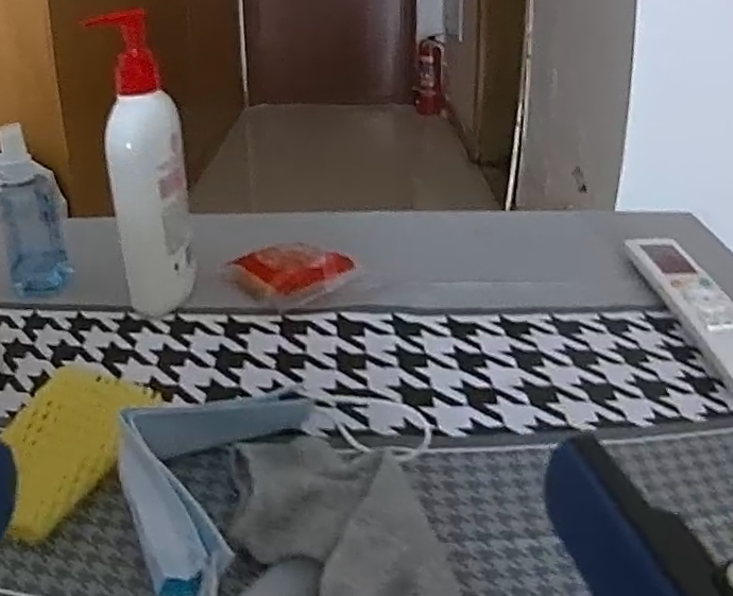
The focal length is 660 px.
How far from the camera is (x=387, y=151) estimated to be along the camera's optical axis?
308.5 cm

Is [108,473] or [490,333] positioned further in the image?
[490,333]

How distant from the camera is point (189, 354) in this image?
0.387 metres

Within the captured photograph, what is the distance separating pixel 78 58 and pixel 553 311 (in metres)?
1.418

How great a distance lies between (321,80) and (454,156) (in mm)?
1208

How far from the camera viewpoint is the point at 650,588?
7.6 cm

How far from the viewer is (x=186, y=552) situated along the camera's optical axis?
23.6 centimetres

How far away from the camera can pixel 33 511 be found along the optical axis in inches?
9.83

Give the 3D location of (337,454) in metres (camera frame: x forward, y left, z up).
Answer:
(0.297, 0.013, -0.073)

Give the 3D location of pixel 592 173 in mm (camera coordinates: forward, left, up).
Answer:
(1513, -560, 294)

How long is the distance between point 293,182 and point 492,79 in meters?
0.985

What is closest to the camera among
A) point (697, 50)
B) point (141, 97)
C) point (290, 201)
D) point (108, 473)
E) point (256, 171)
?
point (108, 473)

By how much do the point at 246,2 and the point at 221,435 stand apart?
372.1 cm

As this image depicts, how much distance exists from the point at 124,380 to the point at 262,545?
159mm

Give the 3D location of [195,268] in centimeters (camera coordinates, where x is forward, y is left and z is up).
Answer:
(48.1, 12.9, 2.2)

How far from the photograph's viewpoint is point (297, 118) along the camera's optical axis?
11.760ft

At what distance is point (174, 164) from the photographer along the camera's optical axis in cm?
39.6

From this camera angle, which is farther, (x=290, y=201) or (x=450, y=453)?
(x=290, y=201)

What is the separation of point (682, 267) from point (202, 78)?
2652mm

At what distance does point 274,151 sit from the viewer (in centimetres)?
305.1

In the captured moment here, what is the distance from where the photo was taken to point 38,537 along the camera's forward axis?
245 millimetres

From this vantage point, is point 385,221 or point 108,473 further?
point 385,221

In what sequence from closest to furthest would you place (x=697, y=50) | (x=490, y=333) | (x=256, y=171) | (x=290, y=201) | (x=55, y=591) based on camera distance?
1. (x=55, y=591)
2. (x=490, y=333)
3. (x=697, y=50)
4. (x=290, y=201)
5. (x=256, y=171)
